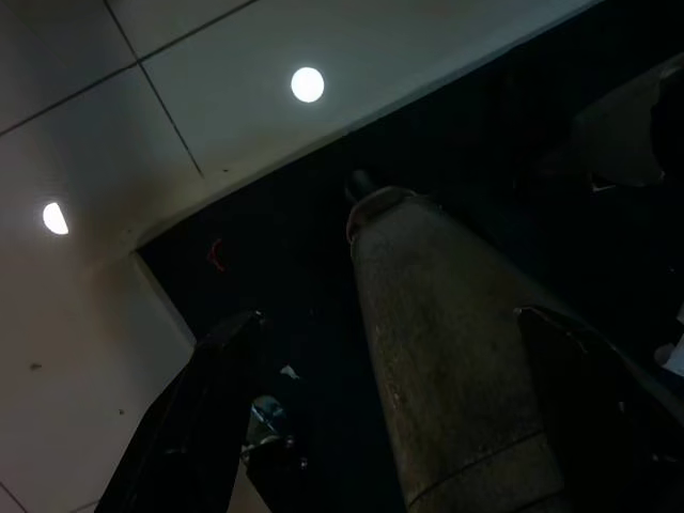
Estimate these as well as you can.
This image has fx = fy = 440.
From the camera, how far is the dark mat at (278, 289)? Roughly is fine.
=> 69cm
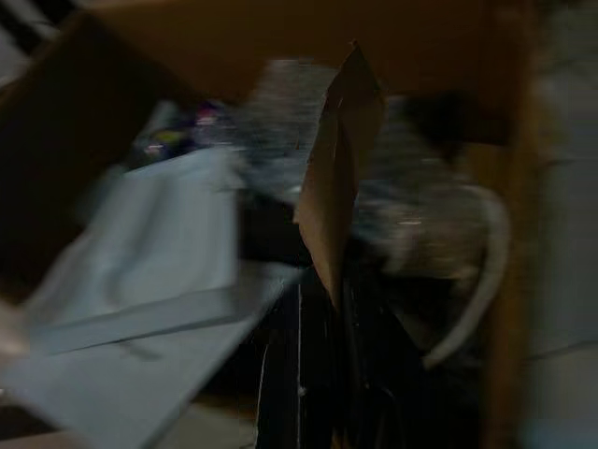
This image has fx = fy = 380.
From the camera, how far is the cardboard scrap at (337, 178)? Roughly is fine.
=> 9cm
